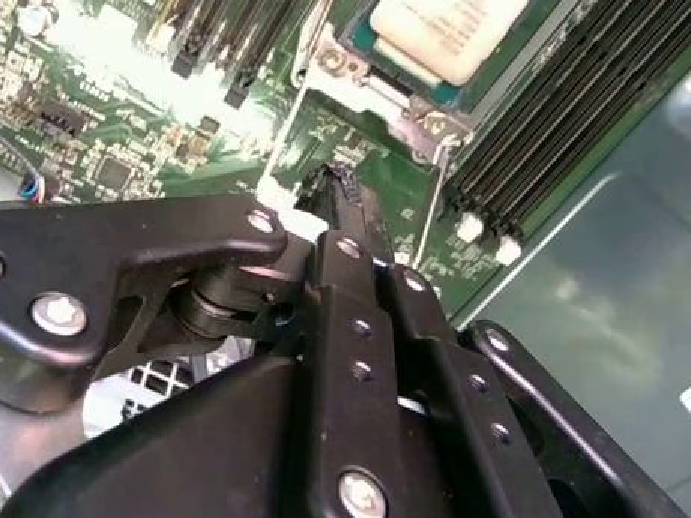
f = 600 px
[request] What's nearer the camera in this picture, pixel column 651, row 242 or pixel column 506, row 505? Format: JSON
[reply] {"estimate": "pixel column 506, row 505"}
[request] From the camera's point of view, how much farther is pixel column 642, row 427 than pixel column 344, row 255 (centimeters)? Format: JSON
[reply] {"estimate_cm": 5.3}
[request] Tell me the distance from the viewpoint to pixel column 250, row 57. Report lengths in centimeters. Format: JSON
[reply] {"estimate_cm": 21.1}
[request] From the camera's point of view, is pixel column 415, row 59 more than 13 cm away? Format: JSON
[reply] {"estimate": true}
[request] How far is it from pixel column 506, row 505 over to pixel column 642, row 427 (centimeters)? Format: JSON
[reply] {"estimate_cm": 12.4}
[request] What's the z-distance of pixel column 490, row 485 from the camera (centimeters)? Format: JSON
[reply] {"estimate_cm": 7.8}
